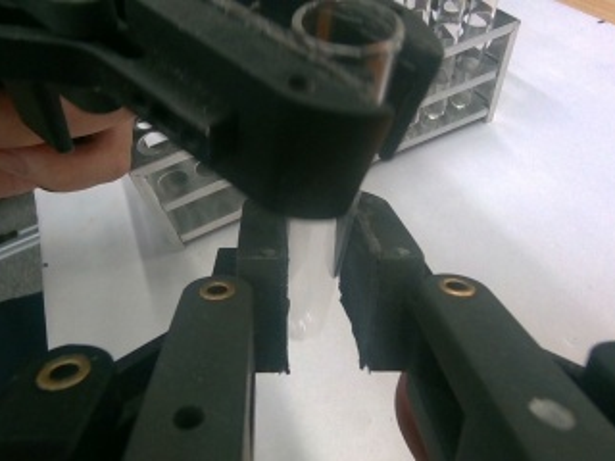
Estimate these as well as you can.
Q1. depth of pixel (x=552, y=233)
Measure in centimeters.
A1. 24.6cm.

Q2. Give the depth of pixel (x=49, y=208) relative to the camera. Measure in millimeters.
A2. 304mm.

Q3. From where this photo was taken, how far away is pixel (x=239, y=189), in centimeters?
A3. 6.8cm.

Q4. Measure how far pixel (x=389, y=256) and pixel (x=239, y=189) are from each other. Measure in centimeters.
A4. 3.0cm.

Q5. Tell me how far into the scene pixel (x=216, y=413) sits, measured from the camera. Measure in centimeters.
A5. 4.9cm.

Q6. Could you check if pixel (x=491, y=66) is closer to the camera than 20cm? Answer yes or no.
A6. No.

